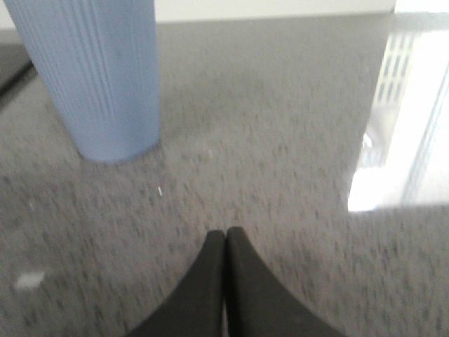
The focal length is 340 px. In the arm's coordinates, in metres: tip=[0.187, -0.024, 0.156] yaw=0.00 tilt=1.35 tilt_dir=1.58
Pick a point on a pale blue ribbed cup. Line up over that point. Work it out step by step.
Pale blue ribbed cup: at (91, 48)
Going straight down, the gripper lands at: (233, 323)
Offset right in the picture: about -0.066 m
Offset up in the picture: about 0.100 m
Picture right, in the arm's axes = (cos(yaw), sin(yaw)) = (cos(0.00), sin(0.00)) = (1.000, 0.000)
Picture up, in the arm's axes = (-sin(yaw), cos(yaw)) = (0.000, 1.000)
Move = offset right * picture right + offset up * picture up = -0.066 * (1.000, 0.000) + 0.100 * (0.000, 1.000) = (-0.066, 0.100) m
Goal = tip + move = (0.187, -0.024) + (-0.066, 0.100) = (0.121, 0.076) m
Distance to move = sqrt((-0.066)^2 + 0.100^2) = 0.120 m
Lined up to begin with (within 0.02 m)? 0.120 >= 0.02, so no
